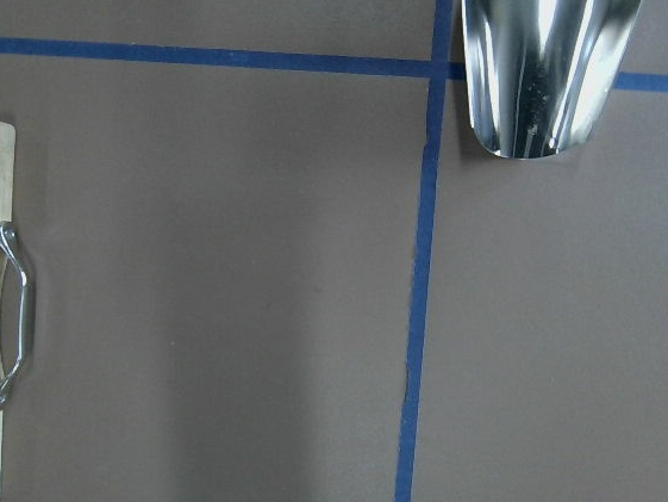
the metal scoop @ <543, 54> depth value = 308mm
camera range to pixel <258, 445> = 351mm
pixel <42, 95> range from camera = 342mm
spatial distance pixel <663, 379> to the metal scoop @ <543, 54> = 208mm
pixel <69, 376> observed depth = 353mm
pixel <493, 290> z-depth = 338mm
pixel <454, 205> z distance from camera = 335mm
pixel <663, 379> distance from viewpoint = 336mm
